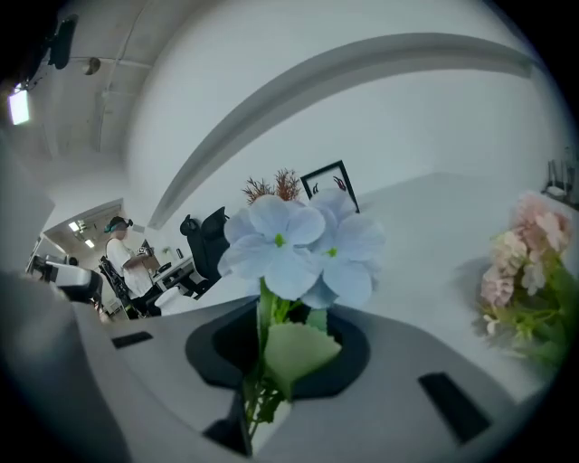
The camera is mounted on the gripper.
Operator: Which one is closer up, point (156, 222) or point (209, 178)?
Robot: point (209, 178)
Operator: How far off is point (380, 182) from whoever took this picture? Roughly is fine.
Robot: 60 cm
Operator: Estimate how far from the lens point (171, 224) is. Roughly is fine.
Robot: 153 cm
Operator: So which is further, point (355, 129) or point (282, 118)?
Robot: point (282, 118)
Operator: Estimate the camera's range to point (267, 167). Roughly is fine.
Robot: 80 cm
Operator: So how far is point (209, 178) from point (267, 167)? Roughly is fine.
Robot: 54 cm
